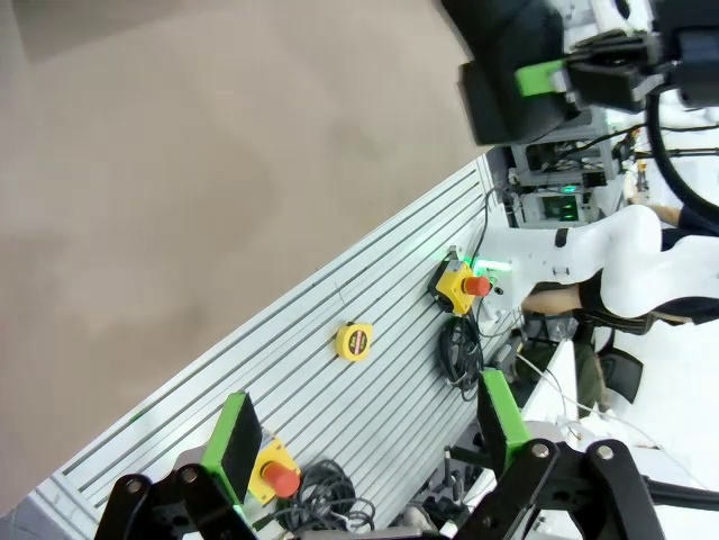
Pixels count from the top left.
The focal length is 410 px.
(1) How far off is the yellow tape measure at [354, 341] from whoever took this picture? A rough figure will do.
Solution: 64 centimeters
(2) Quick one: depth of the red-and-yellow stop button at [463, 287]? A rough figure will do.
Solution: 76 centimeters
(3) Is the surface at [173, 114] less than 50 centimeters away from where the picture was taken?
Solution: yes
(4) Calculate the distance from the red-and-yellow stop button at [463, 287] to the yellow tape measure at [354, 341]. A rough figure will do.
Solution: 25 centimeters
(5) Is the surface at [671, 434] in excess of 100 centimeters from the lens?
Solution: yes
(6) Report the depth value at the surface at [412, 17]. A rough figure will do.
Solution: 51 centimeters
